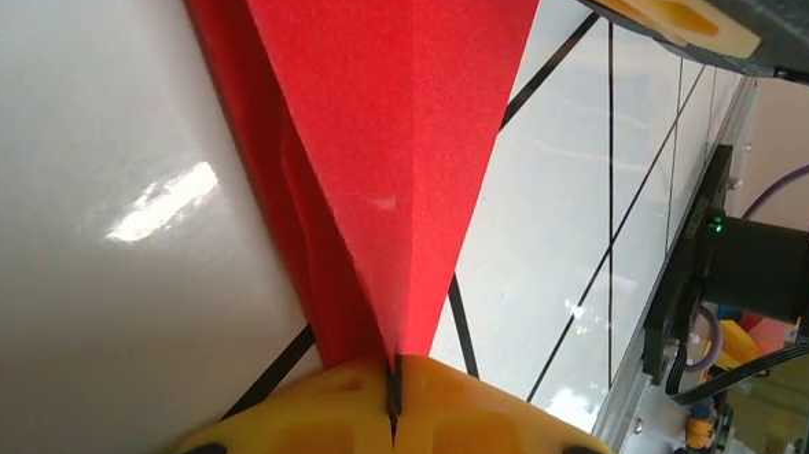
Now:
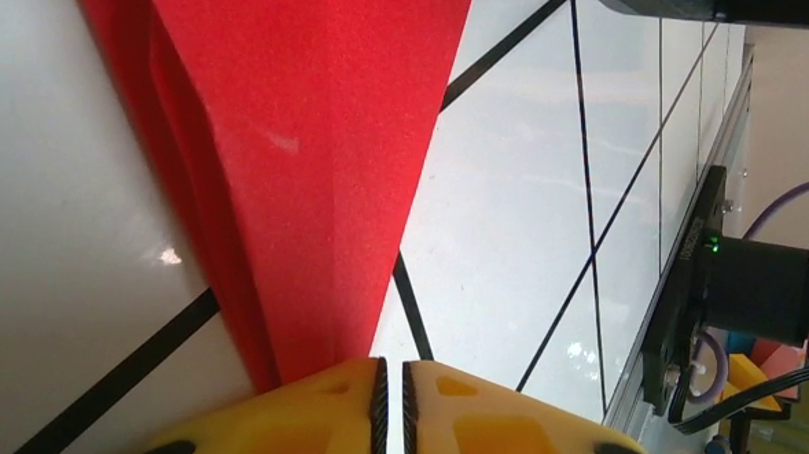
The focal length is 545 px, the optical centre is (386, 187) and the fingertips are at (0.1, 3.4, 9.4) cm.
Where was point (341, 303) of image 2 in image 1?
[411, 321]
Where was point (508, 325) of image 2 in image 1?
[536, 320]
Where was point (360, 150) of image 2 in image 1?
[431, 187]
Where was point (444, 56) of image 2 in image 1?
[502, 88]
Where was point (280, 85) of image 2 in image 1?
[380, 153]
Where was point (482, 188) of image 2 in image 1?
[524, 200]
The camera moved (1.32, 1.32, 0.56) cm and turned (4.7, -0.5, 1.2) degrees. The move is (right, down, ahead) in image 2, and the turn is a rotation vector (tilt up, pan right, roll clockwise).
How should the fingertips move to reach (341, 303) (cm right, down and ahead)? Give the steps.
Same point in image 1: (411, 321)
Lens distortion: small
Corrected for the turn = (411, 321) rotated by (-4.7, 0.5, -1.2) degrees = (420, 369)
Shift in x = 420 - 341 = 79 px
Pixels from centre = 420 - 386 = 34 px
Depth = (focal length · move right - pixels from centre · move ahead) / shift = (545 · 1.32 - 34 · 0.56) / 79 = (719.4 - 19.04) / 79 = 700.36 / 79 = 8.9 cm
Right of the camera = (x - centre x) · depth / focal length = (341 - 386) · 8.9 / 545 = -0.7 cm
Down from the camera = (y - centre y) · depth / focal length = (303 - 187) · 8.9 / 545 = 1.9 cm
Offset = (right, down, depth) - fingertips = (-0.7, 1.9, 8.9) - (0.1, 3.4, 9.4) = (-0.8, -1.5, -0.5) cm
Is that point where the fingertips would close? maybe
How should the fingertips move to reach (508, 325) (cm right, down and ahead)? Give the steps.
Same point in image 1: (536, 320)
Lens distortion: small
Corrected for the turn = (536, 320) rotated by (-4.7, 0.5, -1.2) degrees = (548, 366)
Shift in y = 366 - 325 = 41 px
Pixels from centre = 366 - 187 = 179 px
Depth = (focal length · move down - pixels from centre · move ahead) / shift = (545 · 1.32 - 179 · 0.56) / 41 = (719.4 - 100.24) / 41 = 619.16 / 41 = 15.1 cm
Right of the camera = (x - centre x) · depth / focal length = (508 - 386) · 15.1 / 545 = 3.4 cm
Down from the camera = (y - centre y) · depth / focal length = (325 - 187) · 15.1 / 545 = 3.8 cm
Offset = (right, down, depth) - fingertips = (3.4, 3.8, 15.1) - (0.1, 3.4, 9.4) = (3.3, 0.4, 5.7) cm
Is that point where the fingertips would close? no
